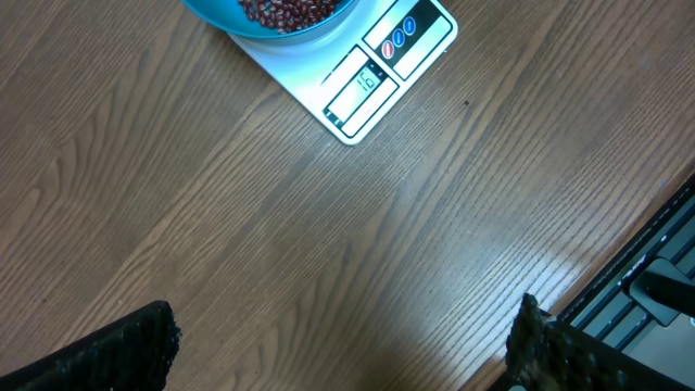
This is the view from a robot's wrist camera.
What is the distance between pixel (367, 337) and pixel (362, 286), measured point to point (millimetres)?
54 mm.
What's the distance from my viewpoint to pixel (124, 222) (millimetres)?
363 mm.
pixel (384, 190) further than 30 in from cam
No.
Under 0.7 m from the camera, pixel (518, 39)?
Yes.
